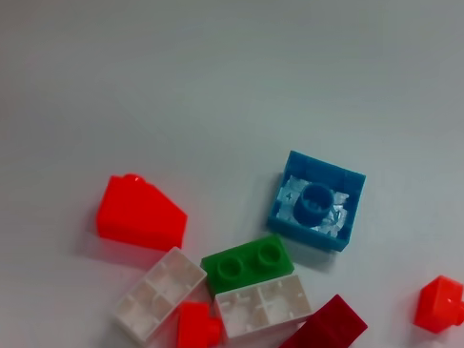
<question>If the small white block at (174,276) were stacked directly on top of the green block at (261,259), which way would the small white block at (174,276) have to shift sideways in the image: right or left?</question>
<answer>Right</answer>
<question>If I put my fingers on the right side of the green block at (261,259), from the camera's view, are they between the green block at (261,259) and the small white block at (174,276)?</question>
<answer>No</answer>
